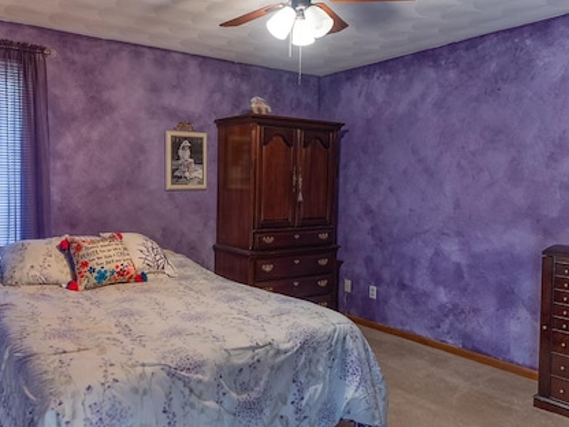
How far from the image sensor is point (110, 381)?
164 centimetres

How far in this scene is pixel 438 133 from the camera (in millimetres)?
4126

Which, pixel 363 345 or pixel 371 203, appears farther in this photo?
pixel 371 203

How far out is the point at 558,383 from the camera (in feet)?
10.1

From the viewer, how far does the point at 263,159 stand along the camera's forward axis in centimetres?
399

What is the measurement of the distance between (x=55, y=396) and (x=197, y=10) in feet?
8.02

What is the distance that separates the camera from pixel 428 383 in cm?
343

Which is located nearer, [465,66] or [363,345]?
[363,345]

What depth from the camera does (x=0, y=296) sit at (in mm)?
2421

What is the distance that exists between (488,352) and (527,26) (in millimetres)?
2319

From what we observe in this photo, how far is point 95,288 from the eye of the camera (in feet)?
9.21

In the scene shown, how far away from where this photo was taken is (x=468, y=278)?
13.0 feet

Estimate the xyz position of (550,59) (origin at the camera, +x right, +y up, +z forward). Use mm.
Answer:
(1736, 1013, 3455)

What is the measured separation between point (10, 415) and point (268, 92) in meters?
3.64

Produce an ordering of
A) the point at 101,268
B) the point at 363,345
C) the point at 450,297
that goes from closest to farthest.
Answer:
the point at 363,345 < the point at 101,268 < the point at 450,297

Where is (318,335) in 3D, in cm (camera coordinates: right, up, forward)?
(14, -54, 224)

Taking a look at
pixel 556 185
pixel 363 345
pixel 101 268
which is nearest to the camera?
pixel 363 345

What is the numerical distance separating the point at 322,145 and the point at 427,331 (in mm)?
1790

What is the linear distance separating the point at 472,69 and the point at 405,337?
224 cm

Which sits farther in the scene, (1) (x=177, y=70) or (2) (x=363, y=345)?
(1) (x=177, y=70)

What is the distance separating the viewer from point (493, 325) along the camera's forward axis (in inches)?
150

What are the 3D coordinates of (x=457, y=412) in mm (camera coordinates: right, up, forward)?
(1000, -1162, 3023)

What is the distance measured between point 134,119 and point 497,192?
109 inches
